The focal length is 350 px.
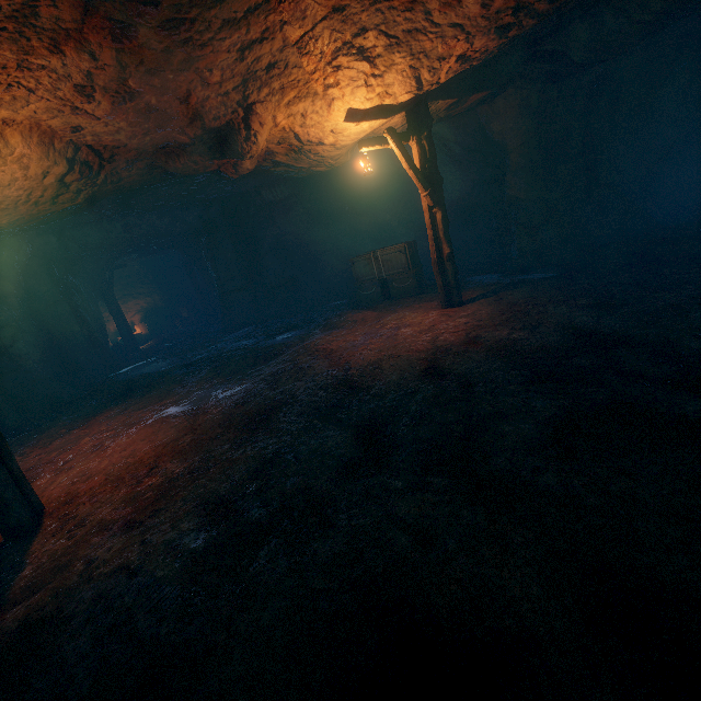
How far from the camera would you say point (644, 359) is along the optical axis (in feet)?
14.0

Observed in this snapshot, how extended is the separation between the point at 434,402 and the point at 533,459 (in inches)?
57.6

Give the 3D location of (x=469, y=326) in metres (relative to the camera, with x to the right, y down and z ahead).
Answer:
(2.42, -0.48, 7.13)

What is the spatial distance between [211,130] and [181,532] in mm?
7312

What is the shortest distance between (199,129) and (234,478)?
6.77 meters

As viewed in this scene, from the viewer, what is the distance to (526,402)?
3.89 m

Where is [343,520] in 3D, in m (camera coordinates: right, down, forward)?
(-0.06, 1.47, 3.02)

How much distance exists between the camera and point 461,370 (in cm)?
525

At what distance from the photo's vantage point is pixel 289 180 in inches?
531

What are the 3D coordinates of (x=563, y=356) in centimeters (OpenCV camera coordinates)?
(302, 9, 497)

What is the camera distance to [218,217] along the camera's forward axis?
13.9m

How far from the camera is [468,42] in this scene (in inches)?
226

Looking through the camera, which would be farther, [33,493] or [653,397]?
[33,493]

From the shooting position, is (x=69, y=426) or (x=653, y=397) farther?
(x=69, y=426)

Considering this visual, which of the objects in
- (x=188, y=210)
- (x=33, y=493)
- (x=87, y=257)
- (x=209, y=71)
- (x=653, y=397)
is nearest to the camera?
(x=653, y=397)

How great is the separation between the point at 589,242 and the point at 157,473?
12.1 meters

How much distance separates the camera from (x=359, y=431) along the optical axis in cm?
441

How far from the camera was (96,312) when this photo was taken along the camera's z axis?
15.2 meters

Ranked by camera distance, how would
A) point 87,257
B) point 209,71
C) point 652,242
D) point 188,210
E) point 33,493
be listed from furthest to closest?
point 87,257, point 188,210, point 652,242, point 209,71, point 33,493

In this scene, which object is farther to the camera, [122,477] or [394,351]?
[394,351]

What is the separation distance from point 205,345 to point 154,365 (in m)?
2.02

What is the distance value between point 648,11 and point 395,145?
5.12 m

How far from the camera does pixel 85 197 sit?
306 inches
